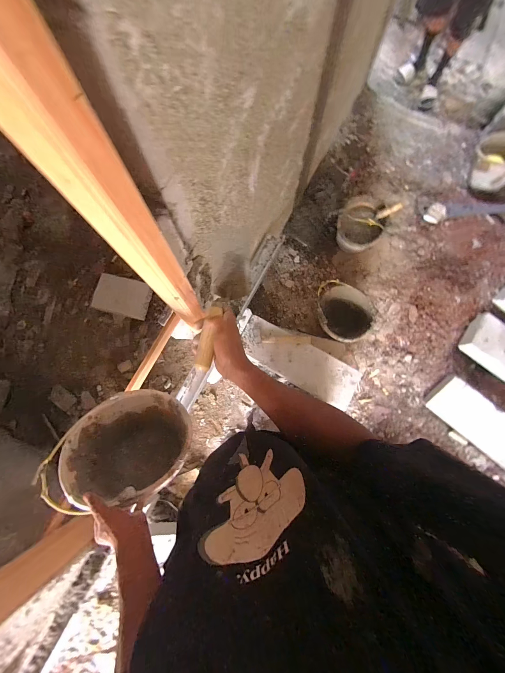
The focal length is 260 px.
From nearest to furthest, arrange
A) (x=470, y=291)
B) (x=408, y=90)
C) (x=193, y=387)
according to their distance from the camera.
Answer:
(x=193, y=387) < (x=470, y=291) < (x=408, y=90)

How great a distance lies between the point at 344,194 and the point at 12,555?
2.097 m

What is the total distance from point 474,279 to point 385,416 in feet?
2.626

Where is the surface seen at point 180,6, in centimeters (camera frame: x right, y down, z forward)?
(-8.6, -39.4, 31.0)

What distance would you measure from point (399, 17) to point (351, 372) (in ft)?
7.232

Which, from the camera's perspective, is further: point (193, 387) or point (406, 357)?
point (406, 357)

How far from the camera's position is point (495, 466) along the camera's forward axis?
1230 mm

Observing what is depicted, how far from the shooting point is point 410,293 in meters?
1.356

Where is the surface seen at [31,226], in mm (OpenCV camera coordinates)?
(-1319, -654, 1553)

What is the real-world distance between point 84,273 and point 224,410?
1089mm

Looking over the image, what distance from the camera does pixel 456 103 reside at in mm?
1564

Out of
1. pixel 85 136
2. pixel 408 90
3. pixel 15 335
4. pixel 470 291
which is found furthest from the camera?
pixel 408 90

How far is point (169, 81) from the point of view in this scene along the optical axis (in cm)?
34.7

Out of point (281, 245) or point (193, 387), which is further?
point (281, 245)

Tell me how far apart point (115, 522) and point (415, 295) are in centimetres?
150.8

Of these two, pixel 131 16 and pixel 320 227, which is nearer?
pixel 131 16

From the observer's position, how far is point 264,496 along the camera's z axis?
13.28 inches

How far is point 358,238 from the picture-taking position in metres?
1.340

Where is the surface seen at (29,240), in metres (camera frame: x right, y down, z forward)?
(-1.328, -0.574, 1.549)

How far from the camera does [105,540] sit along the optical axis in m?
0.480

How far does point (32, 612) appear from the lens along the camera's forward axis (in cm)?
63.0

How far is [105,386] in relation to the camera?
132.6cm

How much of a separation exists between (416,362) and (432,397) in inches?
7.18
